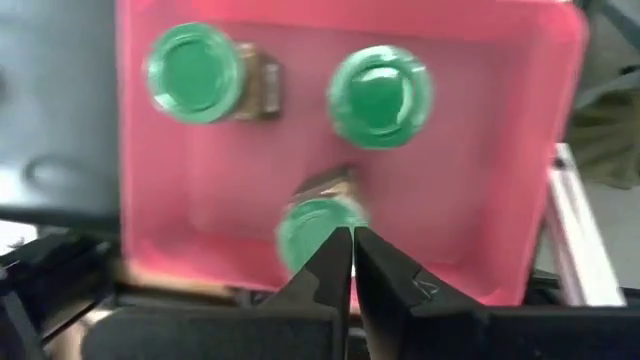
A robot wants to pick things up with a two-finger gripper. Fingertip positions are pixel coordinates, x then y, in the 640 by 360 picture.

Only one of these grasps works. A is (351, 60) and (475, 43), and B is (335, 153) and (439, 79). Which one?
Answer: B

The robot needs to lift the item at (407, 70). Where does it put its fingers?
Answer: [[347, 42], [401, 159]]

